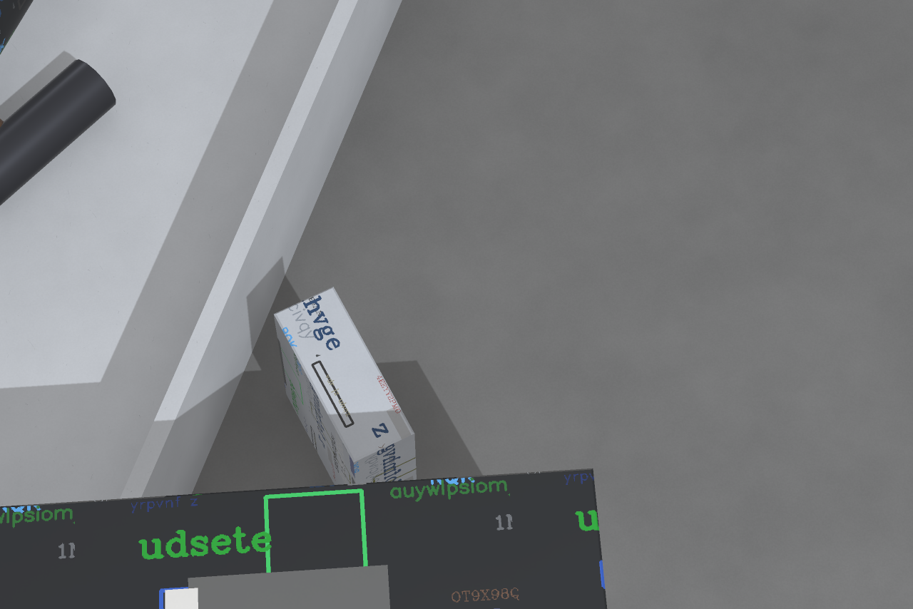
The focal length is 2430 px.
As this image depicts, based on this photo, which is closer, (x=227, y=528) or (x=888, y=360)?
(x=227, y=528)

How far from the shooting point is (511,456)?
1040 mm

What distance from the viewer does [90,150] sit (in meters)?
1.102

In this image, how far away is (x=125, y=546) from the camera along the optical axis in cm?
83.3

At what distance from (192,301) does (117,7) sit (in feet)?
0.521

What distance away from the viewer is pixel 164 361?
1056 millimetres

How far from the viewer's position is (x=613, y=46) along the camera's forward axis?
1.130 meters

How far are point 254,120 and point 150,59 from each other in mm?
59

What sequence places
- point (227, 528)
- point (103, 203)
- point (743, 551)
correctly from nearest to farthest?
point (227, 528), point (743, 551), point (103, 203)

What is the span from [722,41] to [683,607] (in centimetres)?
27.8

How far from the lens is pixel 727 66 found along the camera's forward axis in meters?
1.125

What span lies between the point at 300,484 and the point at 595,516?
228 mm

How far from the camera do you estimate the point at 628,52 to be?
1.128 meters

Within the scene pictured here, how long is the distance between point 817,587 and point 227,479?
253mm

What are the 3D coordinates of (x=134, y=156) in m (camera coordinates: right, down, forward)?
(-0.146, -0.067, 1.101)

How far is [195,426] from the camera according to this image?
100.3cm

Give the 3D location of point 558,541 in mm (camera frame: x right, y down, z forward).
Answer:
(35, 81, 833)

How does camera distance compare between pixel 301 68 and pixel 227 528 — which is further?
pixel 301 68

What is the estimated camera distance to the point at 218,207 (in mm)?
1089

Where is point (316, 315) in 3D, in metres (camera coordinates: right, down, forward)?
(-0.056, 0.004, 0.978)

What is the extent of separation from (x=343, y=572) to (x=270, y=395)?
0.233 metres

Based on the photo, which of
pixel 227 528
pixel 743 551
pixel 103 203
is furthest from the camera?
pixel 103 203

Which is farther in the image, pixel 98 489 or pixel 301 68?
pixel 301 68
